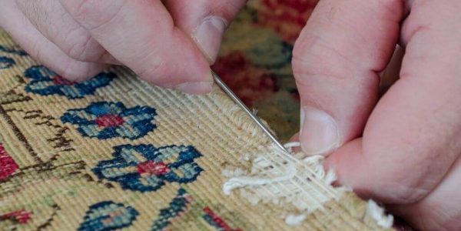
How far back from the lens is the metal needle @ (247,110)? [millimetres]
About 219 millimetres
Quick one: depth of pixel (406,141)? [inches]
About 7.2 inches
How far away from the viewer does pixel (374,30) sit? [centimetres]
About 19.4 centimetres
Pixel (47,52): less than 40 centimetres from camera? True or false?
True
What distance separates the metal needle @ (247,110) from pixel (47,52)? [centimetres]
About 5.9 centimetres
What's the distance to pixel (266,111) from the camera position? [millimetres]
About 263 millimetres
